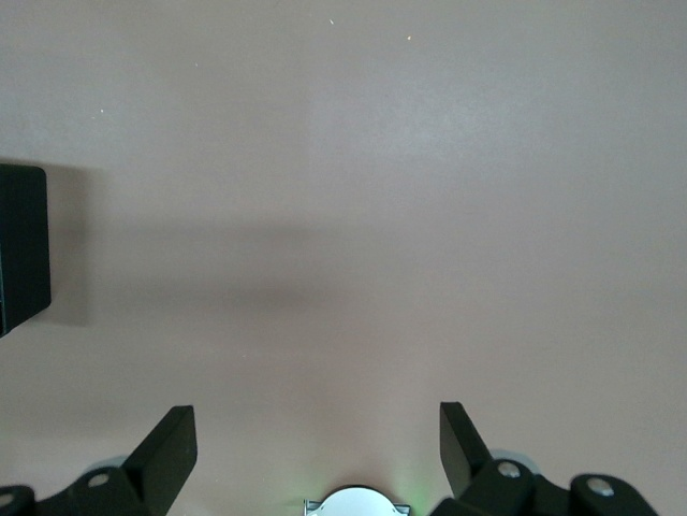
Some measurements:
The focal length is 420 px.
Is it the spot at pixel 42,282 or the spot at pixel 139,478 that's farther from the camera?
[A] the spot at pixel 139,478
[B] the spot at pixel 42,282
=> [B]
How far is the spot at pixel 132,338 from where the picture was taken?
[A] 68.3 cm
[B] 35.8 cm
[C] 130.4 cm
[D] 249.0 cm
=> [A]
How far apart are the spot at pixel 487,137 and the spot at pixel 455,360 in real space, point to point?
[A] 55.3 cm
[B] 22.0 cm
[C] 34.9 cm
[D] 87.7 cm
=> [C]
